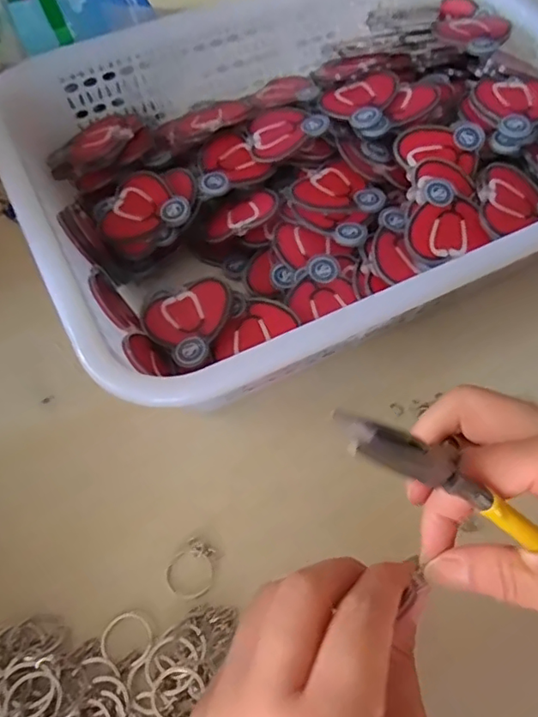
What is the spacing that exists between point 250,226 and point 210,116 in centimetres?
9.4

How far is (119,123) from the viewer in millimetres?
395

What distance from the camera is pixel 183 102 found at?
1.402 feet

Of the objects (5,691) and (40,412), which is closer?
(5,691)

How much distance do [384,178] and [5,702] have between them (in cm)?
34.4

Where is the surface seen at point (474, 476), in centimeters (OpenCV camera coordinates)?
(6.9, 4.0, 18.7)

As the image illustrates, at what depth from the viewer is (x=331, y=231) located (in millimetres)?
345

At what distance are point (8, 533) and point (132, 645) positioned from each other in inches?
3.53

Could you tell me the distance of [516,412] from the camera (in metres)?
0.202

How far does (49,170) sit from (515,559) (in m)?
0.360

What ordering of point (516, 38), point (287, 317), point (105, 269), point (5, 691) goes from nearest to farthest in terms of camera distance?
point (5, 691)
point (287, 317)
point (105, 269)
point (516, 38)

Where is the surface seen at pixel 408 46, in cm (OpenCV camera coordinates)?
(9.6, -21.2, 40.5)

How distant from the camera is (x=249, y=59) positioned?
429 millimetres

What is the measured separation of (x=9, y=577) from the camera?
29.2 cm

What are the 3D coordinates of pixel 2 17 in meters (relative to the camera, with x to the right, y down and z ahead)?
(-0.171, -0.218, 0.400)

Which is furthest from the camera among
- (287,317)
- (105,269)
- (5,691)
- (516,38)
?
(516,38)

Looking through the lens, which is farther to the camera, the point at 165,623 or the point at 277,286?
the point at 277,286

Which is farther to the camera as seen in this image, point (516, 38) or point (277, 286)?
point (516, 38)

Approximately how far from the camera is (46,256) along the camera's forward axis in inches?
11.86

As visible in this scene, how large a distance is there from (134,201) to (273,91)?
13.6 centimetres

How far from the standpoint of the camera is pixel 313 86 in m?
0.409

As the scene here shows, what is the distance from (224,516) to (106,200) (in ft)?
0.702

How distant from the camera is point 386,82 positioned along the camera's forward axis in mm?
385
